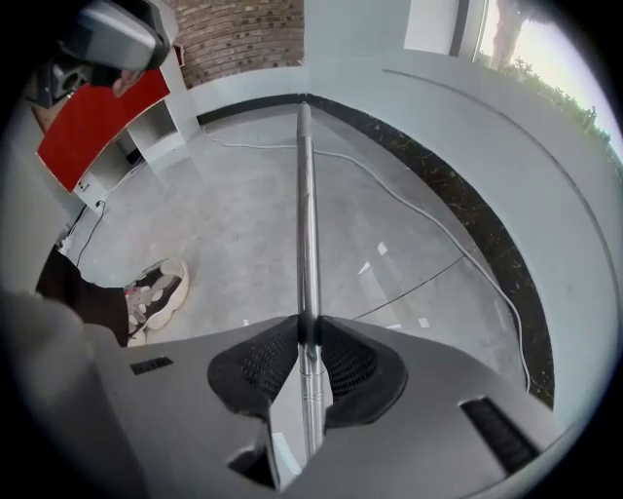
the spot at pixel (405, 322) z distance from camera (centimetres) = 19.6
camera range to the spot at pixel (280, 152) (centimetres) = 45.0
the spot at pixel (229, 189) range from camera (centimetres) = 35.7
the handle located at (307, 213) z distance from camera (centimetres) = 13.0
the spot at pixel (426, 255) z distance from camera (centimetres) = 25.2
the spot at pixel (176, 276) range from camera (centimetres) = 20.5
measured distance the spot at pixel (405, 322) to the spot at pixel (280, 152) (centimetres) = 56.8
